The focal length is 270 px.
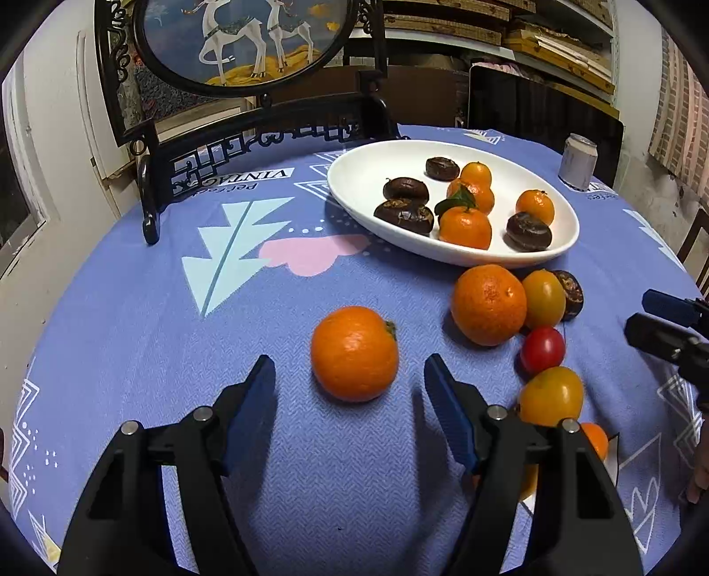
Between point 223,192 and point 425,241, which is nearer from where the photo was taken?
point 425,241

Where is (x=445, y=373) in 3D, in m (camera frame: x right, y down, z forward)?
(0.036, 0.032, 0.096)

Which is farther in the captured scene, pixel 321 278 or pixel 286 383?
pixel 321 278

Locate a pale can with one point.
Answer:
[577,161]

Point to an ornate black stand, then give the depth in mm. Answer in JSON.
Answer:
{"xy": [248, 142], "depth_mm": 314}

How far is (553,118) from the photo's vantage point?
1288 mm

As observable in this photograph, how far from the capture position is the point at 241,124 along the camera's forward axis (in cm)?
29.1

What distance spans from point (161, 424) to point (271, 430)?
71 mm

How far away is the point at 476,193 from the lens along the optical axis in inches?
8.12

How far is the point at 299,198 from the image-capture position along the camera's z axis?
280mm

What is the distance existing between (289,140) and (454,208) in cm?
28.2

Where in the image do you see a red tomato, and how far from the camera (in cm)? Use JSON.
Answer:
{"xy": [543, 348], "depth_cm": 11.9}

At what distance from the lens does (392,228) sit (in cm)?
16.8

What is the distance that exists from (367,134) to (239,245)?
30.7cm

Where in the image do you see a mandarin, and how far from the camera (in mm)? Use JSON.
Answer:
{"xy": [354, 353], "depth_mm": 106}

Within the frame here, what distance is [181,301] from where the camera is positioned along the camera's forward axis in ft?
0.599

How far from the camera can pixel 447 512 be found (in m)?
0.087

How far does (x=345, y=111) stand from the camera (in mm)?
356

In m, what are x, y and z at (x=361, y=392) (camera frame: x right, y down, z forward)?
(0.004, 0.043, 0.108)

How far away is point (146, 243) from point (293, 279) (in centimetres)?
20.7

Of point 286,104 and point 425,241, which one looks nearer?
point 425,241

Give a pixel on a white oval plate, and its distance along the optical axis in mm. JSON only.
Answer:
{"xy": [367, 177], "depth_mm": 282}
